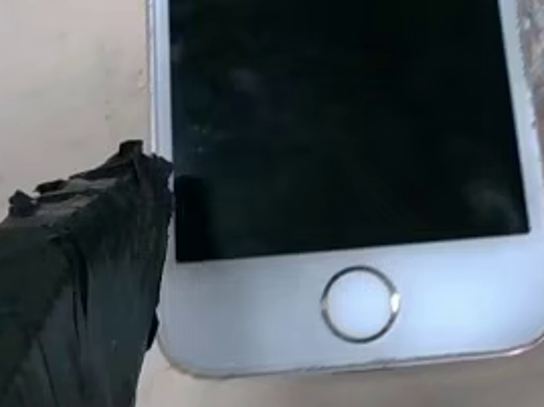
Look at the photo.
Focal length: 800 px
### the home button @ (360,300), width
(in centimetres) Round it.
About 1 centimetre

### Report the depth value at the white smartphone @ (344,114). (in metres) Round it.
About 0.12 metres

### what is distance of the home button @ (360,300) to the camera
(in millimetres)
About 116 millimetres

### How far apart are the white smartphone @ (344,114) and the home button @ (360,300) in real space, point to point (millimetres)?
About 28 millimetres

